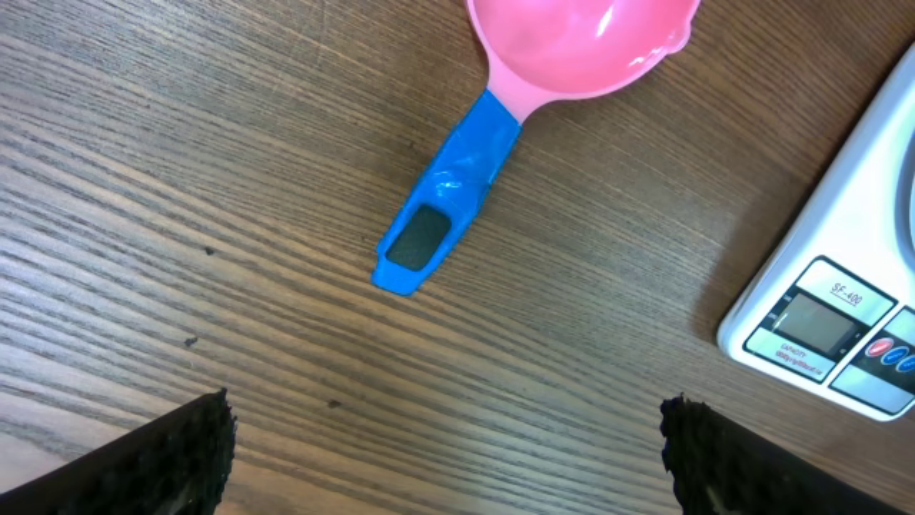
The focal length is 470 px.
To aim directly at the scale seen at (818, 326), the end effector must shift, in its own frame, down.
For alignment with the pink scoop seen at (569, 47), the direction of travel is right.
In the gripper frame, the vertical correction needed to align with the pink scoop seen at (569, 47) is 67 millimeters up.
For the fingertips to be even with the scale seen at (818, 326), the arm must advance 118 millimeters.
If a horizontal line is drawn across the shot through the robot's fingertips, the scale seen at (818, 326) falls above it.
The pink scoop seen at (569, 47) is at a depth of 166 millimeters.
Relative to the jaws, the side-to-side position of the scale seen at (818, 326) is 178 millimeters right.
